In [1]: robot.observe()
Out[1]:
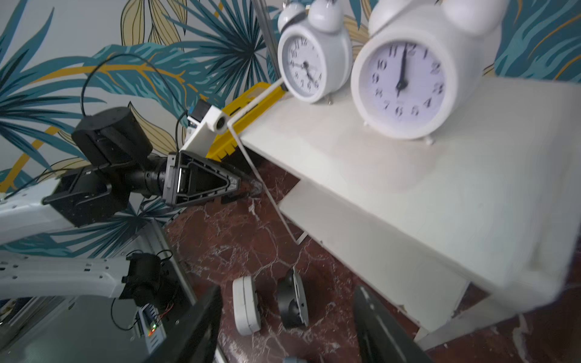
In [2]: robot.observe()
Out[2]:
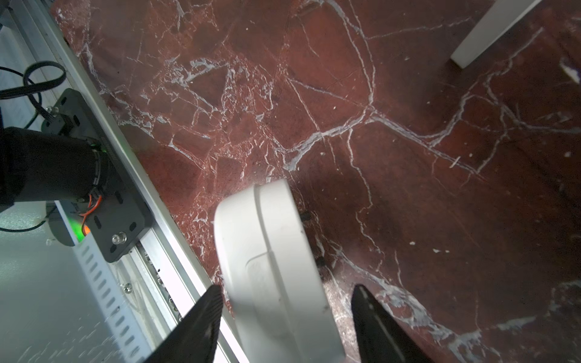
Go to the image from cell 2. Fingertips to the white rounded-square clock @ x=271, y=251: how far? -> roughly 27 mm
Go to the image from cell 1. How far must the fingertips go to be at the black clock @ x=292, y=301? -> roughly 312 mm
